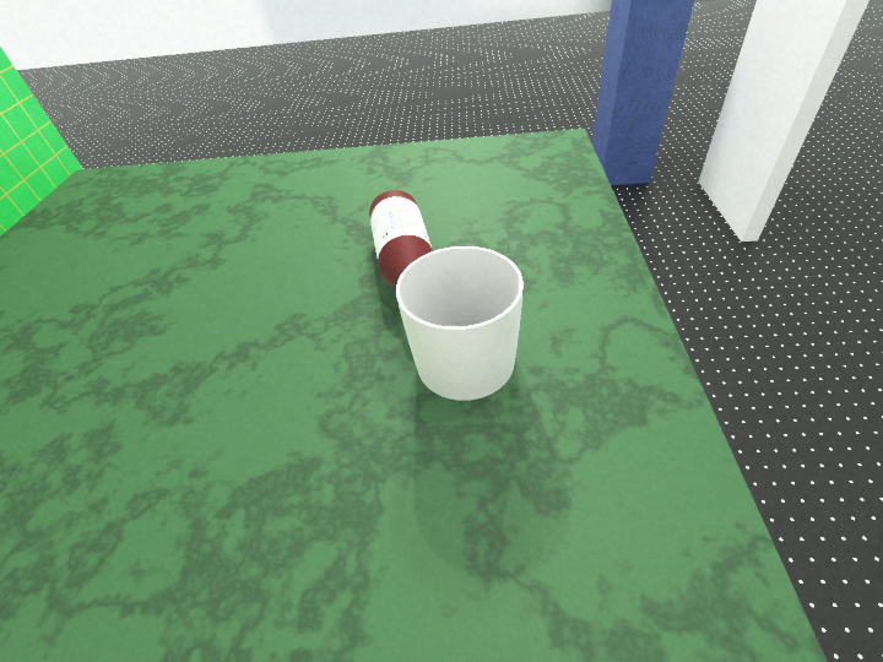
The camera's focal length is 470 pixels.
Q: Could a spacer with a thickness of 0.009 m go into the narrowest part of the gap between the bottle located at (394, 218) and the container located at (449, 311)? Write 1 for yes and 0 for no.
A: 1
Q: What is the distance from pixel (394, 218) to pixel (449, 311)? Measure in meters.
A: approximately 0.122 m
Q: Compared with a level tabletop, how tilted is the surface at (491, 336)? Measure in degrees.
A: approximately 88°
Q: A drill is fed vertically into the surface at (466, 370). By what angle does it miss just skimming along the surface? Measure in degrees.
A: approximately 3°
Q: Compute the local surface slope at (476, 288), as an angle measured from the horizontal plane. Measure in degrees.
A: approximately 87°
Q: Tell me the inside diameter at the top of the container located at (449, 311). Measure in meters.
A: approximately 0.088 m
